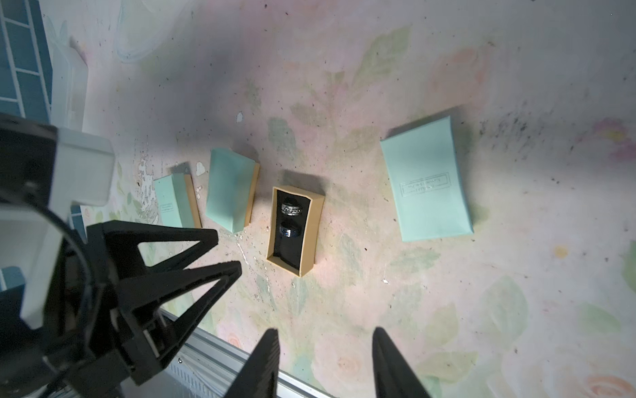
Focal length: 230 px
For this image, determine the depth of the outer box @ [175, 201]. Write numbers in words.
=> Thirty-one centimetres.
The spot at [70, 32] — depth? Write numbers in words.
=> Forty-six centimetres.
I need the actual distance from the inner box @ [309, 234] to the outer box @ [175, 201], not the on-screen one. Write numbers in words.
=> Twenty-one centimetres.
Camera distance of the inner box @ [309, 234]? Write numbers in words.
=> Twenty-three centimetres.
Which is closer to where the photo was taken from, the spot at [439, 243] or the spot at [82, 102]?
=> The spot at [439, 243].
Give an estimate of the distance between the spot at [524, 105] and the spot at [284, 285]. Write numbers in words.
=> Twenty-seven centimetres.
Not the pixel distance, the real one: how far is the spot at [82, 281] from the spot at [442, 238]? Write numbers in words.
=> Twenty-four centimetres.
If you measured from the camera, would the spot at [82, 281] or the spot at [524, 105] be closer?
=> The spot at [82, 281].
